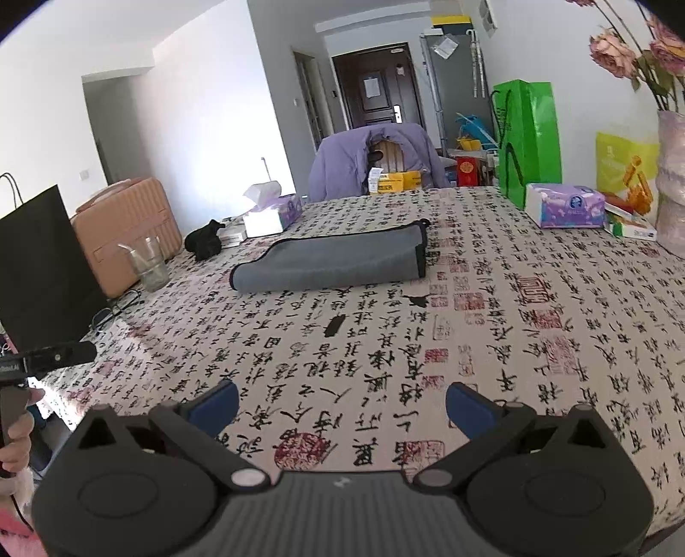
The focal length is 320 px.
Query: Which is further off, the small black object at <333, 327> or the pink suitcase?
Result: the pink suitcase
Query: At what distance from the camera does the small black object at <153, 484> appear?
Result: 0.046 metres
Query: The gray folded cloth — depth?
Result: 0.409 metres
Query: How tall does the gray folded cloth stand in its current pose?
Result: 0.038 metres
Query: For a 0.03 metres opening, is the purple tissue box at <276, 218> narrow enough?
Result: nope
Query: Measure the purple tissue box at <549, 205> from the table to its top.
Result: 0.069 metres
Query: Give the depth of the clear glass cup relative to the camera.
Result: 0.596 metres
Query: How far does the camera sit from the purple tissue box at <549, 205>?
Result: 0.438 metres
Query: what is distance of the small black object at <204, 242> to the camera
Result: 0.696 metres
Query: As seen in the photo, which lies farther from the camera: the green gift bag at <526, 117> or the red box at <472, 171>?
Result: the red box
